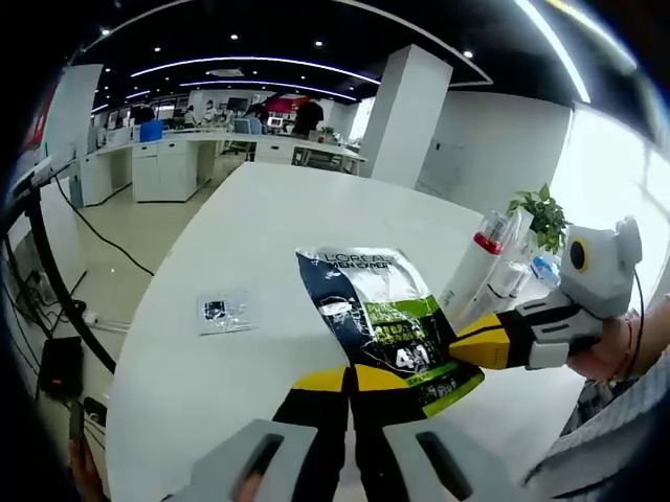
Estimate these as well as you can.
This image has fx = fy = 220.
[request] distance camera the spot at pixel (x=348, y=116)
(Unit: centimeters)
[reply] It's roughly 476.4cm from the lens.
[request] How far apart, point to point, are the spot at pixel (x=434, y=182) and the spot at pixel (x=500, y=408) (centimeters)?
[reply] My estimate is 338.7cm.
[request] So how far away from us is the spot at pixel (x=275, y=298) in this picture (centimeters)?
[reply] Its depth is about 24.4cm.
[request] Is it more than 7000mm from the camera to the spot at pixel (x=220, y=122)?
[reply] nope
